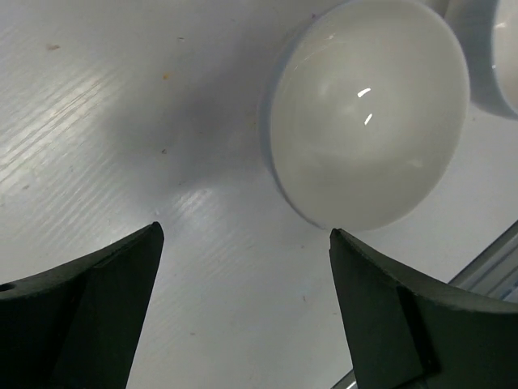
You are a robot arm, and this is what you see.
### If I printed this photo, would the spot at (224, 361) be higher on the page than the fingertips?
No.

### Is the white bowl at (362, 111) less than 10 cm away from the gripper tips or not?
No.

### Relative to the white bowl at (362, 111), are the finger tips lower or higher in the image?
Lower.

